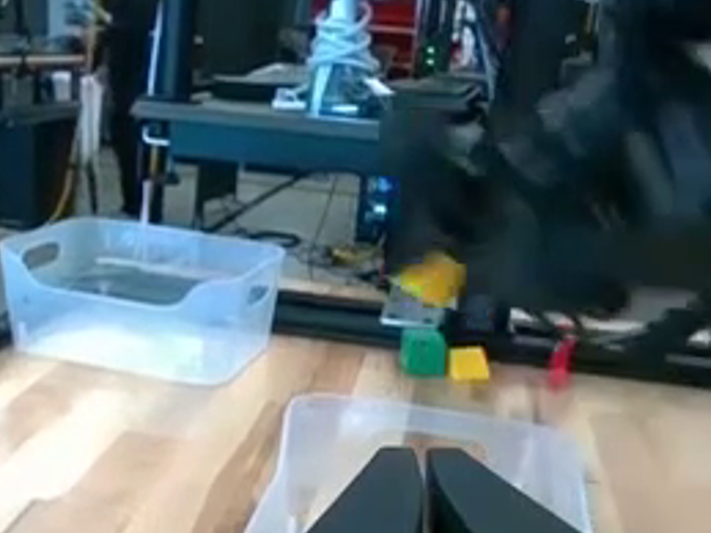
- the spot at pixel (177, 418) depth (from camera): 575 mm
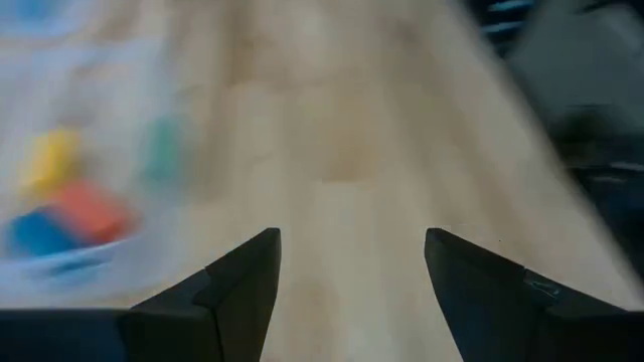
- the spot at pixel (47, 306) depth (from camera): 227 mm
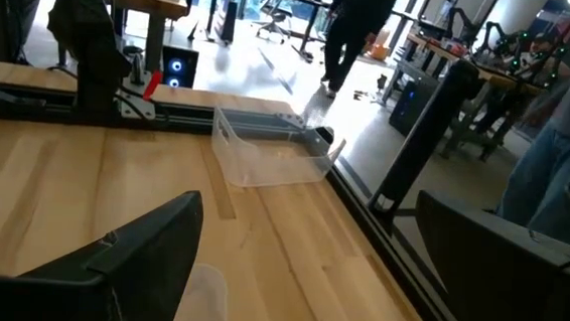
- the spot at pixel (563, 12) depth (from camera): 3641 mm
